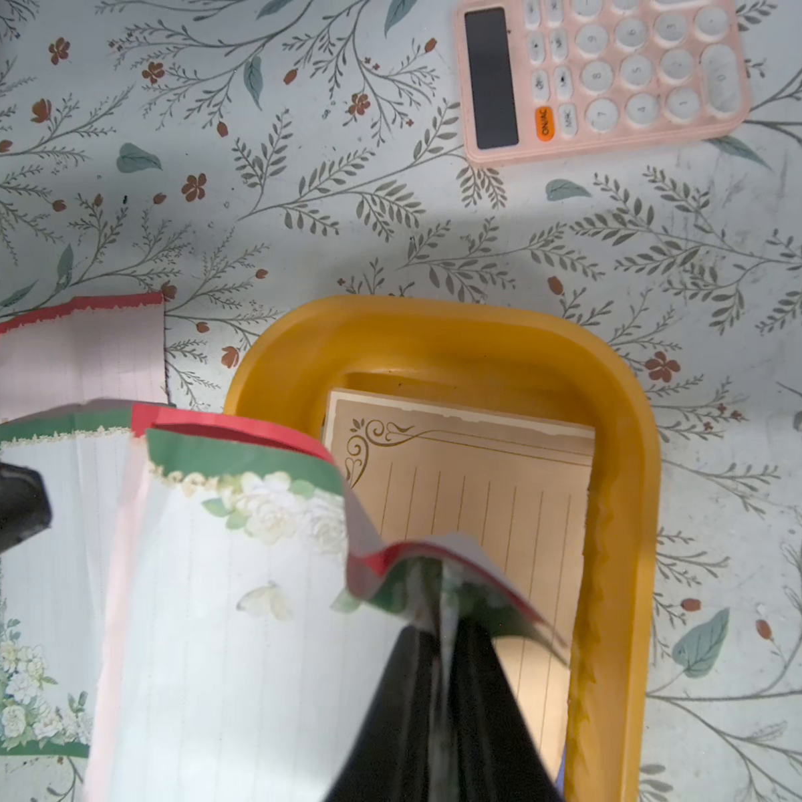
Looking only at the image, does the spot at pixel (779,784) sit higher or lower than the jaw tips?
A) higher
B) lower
B
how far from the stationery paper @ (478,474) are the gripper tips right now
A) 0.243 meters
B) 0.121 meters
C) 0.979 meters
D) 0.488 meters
B
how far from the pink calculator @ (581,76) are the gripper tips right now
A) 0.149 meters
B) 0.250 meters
B
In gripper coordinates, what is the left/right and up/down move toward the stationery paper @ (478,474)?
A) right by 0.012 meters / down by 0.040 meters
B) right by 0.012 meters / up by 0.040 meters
A
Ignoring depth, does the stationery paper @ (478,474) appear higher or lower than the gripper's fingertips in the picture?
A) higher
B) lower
A
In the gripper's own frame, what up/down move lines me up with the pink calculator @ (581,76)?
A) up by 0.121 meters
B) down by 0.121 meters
A
